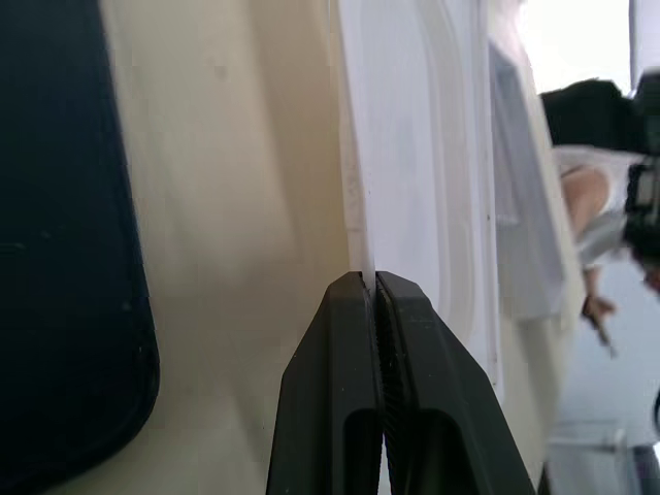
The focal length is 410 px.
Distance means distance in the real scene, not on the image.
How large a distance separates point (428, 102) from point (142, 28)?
11.6 cm

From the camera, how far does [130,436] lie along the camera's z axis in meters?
0.07

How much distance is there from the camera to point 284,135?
0.402ft

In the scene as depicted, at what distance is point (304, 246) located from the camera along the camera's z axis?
11.9 cm

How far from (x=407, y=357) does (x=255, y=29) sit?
0.11 meters

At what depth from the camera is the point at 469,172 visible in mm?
195

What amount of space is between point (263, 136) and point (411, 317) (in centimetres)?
7.0

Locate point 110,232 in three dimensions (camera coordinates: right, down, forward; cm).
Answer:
(-4.3, -0.3, 7.8)

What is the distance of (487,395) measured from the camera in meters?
0.06

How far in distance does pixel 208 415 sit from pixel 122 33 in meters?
0.09

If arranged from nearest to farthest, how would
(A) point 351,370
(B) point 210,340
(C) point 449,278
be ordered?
1. (A) point 351,370
2. (B) point 210,340
3. (C) point 449,278

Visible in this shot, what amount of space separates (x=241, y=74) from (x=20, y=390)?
0.300 ft

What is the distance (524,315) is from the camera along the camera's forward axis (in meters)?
0.29

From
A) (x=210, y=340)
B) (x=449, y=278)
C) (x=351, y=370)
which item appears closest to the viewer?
(x=351, y=370)

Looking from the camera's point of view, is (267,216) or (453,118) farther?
(453,118)

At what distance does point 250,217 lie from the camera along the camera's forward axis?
0.348ft

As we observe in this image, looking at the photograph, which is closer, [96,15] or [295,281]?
[96,15]

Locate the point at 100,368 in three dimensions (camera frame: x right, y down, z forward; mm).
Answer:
(-42, 22, 72)

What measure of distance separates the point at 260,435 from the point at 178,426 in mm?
23

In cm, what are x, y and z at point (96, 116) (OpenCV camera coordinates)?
(-4.6, -2.6, 7.9)

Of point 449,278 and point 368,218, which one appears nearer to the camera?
point 368,218

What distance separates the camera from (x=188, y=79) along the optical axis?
0.326ft

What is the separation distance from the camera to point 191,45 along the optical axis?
0.335 ft
